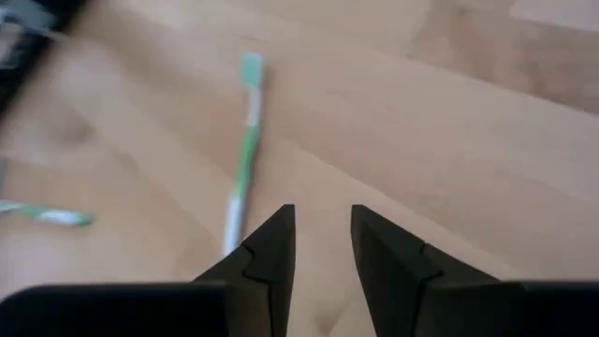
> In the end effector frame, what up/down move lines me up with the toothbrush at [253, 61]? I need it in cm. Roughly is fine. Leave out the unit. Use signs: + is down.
-5
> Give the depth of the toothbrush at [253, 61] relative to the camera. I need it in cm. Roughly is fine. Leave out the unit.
26
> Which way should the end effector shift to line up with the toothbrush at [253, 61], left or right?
left
